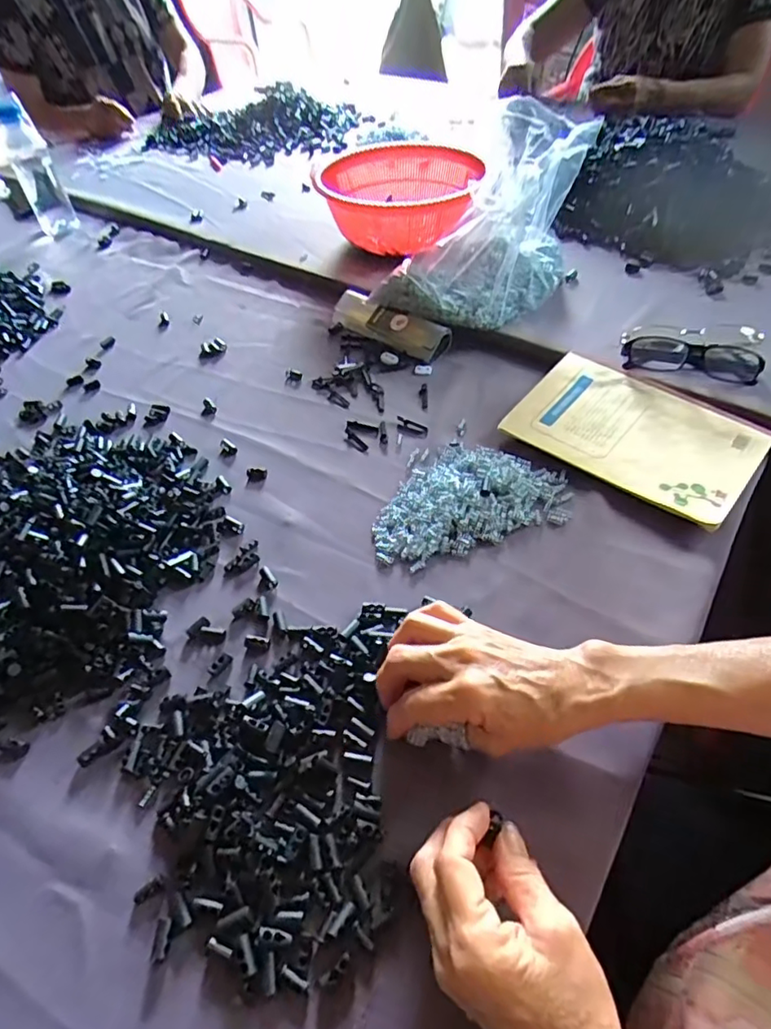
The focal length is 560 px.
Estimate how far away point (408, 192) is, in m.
0.723
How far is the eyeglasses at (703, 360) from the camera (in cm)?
56.1
